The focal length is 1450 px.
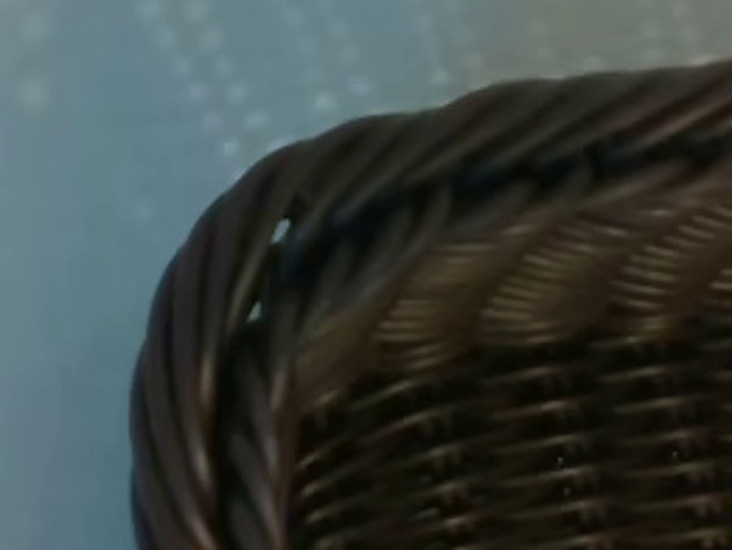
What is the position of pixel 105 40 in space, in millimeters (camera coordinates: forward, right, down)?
(250, -45, -41)

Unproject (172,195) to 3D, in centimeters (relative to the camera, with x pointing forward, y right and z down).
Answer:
(25.5, -3.4, -1.4)

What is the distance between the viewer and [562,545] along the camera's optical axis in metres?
0.26

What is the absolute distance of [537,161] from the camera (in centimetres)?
18.8

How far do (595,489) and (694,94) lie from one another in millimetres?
97

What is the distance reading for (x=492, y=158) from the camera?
18.6 centimetres

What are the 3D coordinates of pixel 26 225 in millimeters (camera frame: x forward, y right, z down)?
(249, -59, -9)

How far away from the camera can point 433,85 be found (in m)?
0.27

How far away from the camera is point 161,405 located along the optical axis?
180 millimetres

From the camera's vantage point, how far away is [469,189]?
18.9 cm

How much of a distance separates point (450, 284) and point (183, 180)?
0.05 meters

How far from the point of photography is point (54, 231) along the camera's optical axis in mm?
250

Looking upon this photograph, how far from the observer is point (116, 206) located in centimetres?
25.3

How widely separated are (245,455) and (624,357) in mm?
103

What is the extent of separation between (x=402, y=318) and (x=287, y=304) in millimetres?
61

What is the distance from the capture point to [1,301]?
0.25m

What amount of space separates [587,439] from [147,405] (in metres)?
0.11

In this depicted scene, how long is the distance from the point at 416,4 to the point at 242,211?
0.10 metres
